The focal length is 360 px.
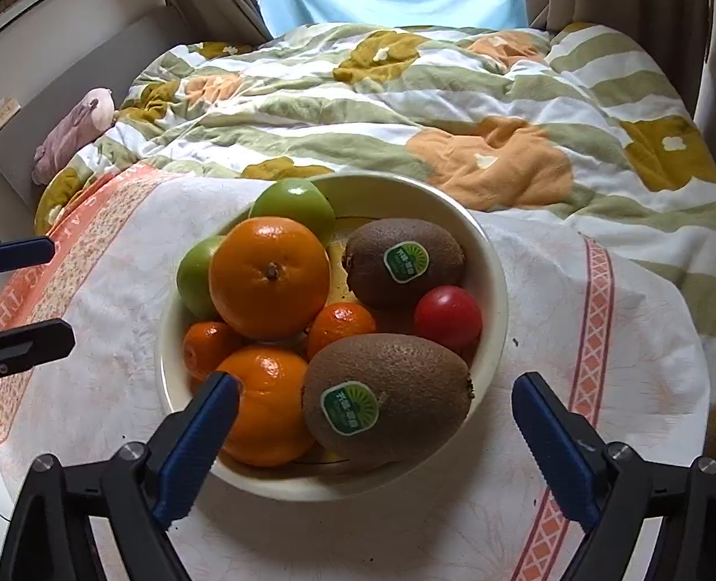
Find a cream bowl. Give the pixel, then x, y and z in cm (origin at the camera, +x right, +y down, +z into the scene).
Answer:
(498,277), at (6.7, -0.6, 16.2)

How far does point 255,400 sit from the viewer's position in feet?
0.455

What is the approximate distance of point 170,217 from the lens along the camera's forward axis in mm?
328

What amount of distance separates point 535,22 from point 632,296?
1092mm

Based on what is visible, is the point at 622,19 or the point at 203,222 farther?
the point at 622,19

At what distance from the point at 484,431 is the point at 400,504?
0.054 metres

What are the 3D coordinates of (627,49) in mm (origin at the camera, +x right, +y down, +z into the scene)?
(613, -552, 499)

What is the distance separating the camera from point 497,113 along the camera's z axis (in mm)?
554

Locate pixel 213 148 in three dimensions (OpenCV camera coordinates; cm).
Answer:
(-36.8, -35.4, 79.8)

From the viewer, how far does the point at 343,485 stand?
0.128m

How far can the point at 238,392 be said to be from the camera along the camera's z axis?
11.2cm

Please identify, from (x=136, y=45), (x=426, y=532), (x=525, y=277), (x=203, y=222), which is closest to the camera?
(x=426, y=532)

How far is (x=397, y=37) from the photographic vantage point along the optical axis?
74.3 centimetres

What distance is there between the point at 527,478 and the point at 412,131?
0.587 metres

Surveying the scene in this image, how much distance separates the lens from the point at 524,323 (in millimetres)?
181

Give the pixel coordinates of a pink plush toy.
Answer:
(75, 126)

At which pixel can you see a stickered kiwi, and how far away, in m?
(403,263), 0.168 m

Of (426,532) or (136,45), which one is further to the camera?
(136,45)

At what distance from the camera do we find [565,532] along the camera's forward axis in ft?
0.381

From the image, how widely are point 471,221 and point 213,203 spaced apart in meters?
0.244
